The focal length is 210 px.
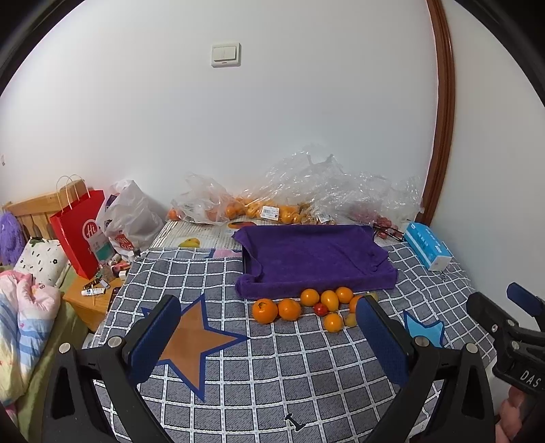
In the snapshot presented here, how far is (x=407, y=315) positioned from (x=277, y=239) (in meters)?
0.359

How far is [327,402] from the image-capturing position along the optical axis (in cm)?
21.4

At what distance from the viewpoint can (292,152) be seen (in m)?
0.621

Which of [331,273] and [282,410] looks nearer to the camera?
[282,410]

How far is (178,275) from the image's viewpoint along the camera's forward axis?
16.46 inches

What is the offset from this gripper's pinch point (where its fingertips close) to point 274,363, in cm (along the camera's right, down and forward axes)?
(0.7, 15.1, 13.8)

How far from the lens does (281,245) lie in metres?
0.522

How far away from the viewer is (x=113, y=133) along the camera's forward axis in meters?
0.535

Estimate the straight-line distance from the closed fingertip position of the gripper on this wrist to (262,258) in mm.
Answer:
345

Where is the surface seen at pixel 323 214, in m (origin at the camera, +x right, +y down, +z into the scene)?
(0.159, -0.067, 0.601)

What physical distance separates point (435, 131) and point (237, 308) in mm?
909

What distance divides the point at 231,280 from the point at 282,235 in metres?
0.195

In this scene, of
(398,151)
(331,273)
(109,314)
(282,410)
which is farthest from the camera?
(398,151)

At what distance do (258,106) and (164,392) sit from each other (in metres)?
0.708

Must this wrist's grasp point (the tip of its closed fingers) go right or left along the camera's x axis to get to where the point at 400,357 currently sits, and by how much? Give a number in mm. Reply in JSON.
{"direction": "right", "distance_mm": 52}

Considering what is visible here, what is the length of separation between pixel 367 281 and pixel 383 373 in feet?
0.643

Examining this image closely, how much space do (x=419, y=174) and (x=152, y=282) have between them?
947mm

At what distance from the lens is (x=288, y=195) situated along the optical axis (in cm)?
62.2

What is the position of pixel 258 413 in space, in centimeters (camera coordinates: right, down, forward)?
(-1.5, 23.3, 20.3)

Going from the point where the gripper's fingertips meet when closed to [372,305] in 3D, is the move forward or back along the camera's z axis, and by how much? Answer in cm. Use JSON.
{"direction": "back", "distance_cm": 3.6}

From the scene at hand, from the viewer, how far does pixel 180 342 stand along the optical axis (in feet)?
0.931

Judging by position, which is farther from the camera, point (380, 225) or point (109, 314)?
point (380, 225)

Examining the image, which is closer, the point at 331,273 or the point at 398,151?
the point at 331,273

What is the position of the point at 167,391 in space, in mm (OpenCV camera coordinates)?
(-146, 219, 211)

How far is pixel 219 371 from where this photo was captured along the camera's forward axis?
0.828 feet

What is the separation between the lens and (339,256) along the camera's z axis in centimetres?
49.2

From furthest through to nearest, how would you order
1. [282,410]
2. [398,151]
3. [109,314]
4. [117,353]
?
1. [398,151]
2. [109,314]
3. [282,410]
4. [117,353]
